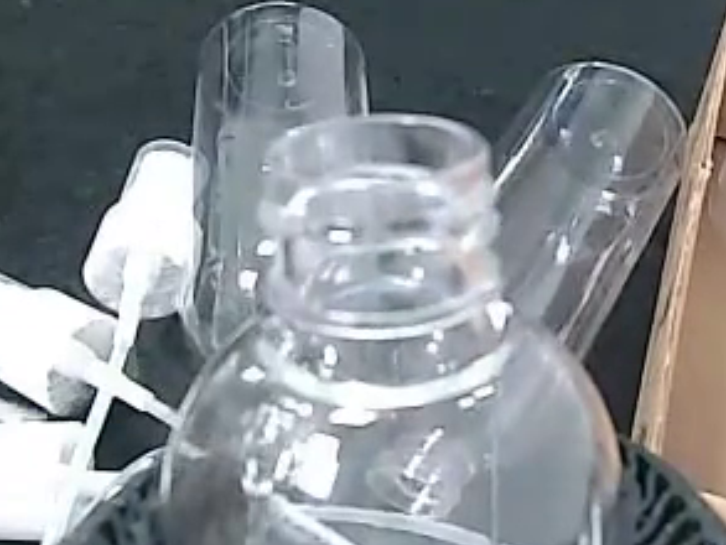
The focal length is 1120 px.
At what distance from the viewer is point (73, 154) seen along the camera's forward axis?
0.306 meters

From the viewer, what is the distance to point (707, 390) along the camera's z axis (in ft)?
0.920

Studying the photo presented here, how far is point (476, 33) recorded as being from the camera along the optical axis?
340 millimetres

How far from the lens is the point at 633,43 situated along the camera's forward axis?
0.344 m

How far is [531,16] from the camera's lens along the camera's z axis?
1.129ft

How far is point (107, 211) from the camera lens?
0.297 metres

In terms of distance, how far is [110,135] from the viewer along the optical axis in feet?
1.016

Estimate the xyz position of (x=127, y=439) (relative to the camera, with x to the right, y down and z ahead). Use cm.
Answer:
(-5.2, 3.7, 25.4)

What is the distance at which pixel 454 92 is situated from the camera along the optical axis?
0.328 metres

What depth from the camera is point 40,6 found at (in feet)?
1.143
